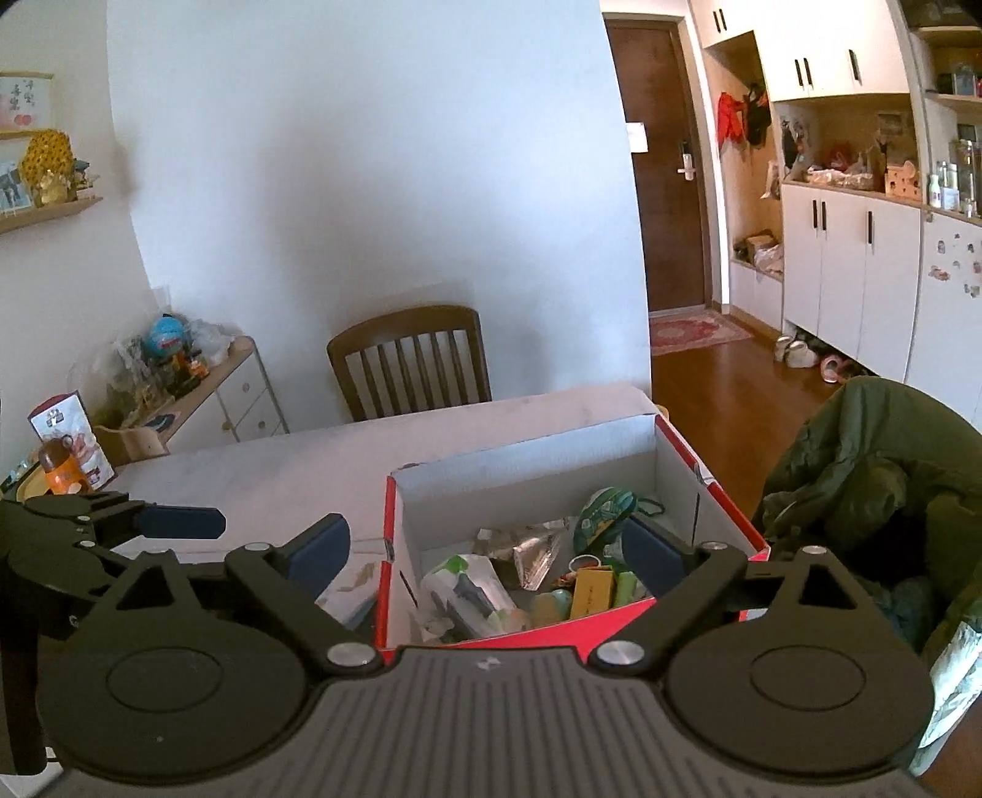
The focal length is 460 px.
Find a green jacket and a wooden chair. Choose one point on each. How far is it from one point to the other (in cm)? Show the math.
Green jacket: at (860, 467), depth ≈ 54.7 cm
Wooden chair: at (412, 363), depth ≈ 136.1 cm
Gap in the image plane ≈ 85.2 cm
Depth gap = 136.1 - 54.7 = 81.4 cm
Distance = √(gap in the image plane² + depth gap²) = √(85.2² + 81.4²) = 117.8 cm
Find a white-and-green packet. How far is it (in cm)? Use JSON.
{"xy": [473, 590], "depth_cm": 33.8}
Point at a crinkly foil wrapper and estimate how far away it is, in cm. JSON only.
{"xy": [534, 553], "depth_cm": 41.0}
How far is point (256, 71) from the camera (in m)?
0.965
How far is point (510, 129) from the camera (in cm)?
113.0
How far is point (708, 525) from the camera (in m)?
0.356
